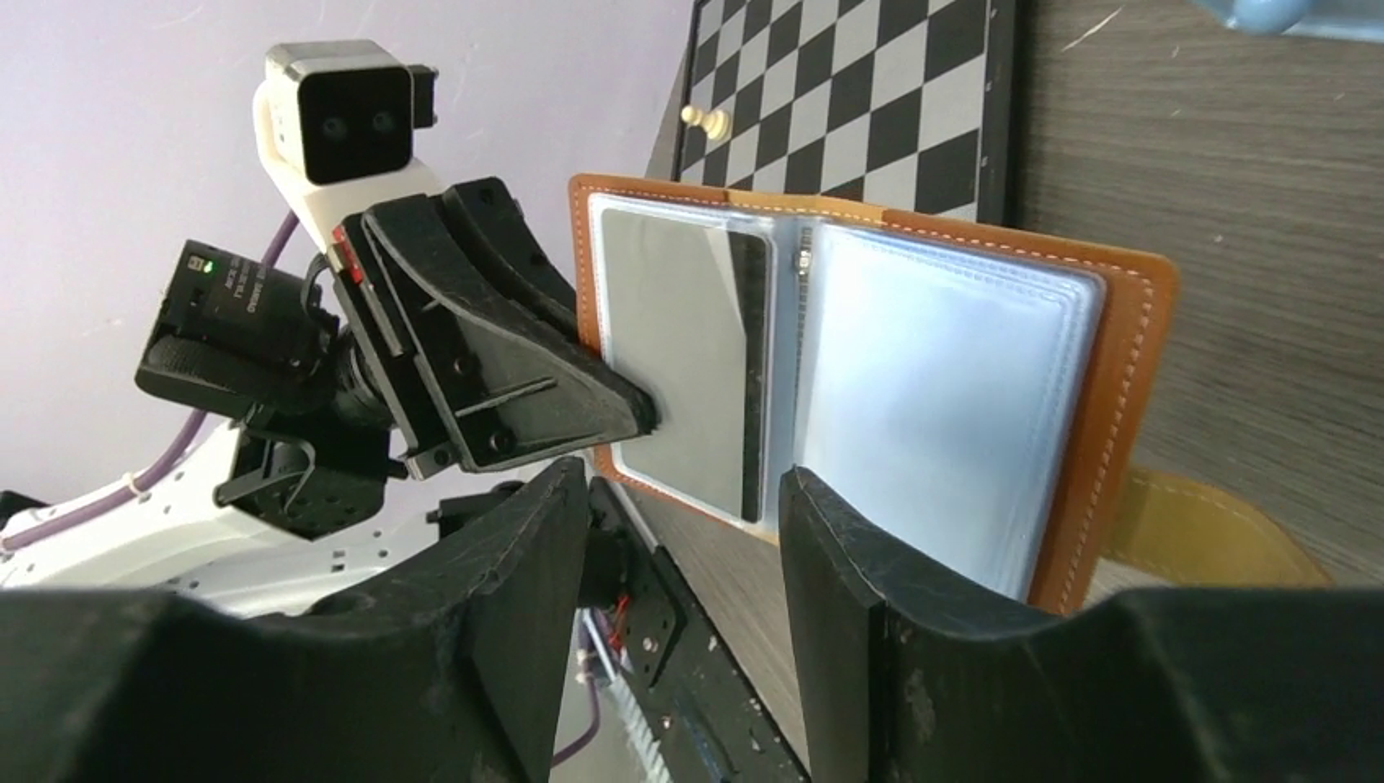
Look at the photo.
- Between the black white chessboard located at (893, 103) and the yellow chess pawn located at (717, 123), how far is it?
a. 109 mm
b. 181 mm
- b
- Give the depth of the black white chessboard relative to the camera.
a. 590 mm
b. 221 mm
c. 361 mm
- c
